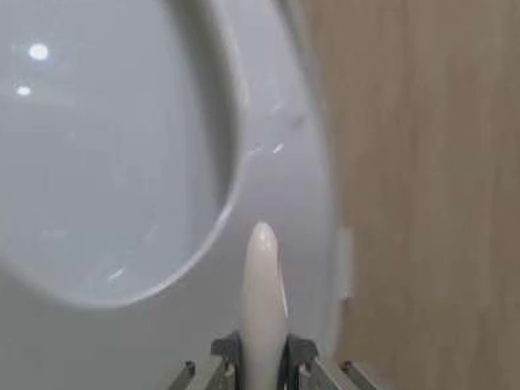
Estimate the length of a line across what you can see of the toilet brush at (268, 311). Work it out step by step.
True span ≈ 2.0 cm
Edges: (242, 311), (287, 311)
Apparent span = 287 − 242 = 45 px
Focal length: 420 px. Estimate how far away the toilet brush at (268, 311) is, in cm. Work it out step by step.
Depth = focal length × true span / apparent span = 420 × 2.0 / 45 = 18.7 cm
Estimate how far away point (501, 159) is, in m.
0.56
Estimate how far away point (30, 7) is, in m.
0.31
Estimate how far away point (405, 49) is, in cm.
70.0
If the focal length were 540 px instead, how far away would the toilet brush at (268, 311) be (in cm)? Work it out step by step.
Depth = focal length × true span / apparent span = 540 × 2.0 / 45 = 24.0 cm
